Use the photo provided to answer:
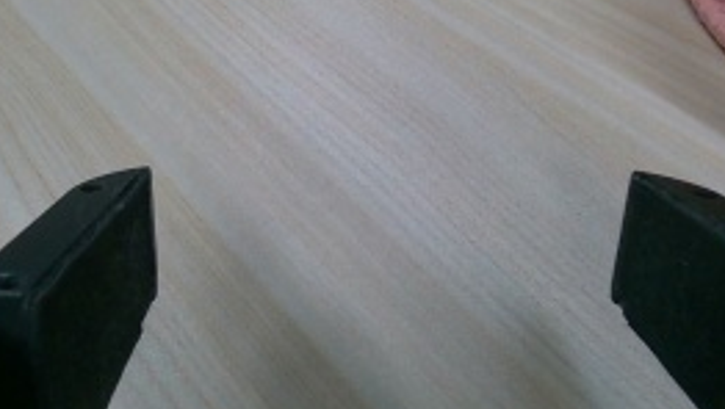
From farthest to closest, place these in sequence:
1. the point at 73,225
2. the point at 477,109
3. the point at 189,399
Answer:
the point at 477,109 → the point at 189,399 → the point at 73,225

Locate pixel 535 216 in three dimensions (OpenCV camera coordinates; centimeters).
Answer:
(3.8, 0.2, 13.5)

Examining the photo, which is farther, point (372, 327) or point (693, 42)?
point (693, 42)

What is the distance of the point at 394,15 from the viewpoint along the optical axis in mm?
160

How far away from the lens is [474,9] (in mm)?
160

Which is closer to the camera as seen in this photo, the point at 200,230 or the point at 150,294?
the point at 150,294

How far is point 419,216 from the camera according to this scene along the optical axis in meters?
0.135

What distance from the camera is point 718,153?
140 mm

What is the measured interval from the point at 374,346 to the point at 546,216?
0.047 m

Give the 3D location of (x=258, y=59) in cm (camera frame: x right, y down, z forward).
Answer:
(-2.7, -3.8, 15.5)

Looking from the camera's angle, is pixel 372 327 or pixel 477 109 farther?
pixel 477 109

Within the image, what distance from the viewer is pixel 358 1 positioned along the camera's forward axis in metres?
0.162

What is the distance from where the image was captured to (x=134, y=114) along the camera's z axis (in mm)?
148

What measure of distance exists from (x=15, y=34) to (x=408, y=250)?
0.413ft

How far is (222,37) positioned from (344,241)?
0.223ft

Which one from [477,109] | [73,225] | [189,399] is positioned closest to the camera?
[73,225]

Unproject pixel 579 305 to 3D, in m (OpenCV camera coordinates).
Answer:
(0.044, 0.020, 0.126)

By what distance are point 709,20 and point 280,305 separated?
0.126m

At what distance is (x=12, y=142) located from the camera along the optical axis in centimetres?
14.6

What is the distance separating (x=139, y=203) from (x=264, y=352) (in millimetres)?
50

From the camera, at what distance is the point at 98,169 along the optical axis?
0.142 metres

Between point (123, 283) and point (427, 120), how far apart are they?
0.087 metres

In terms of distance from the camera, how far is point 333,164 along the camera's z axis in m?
0.141
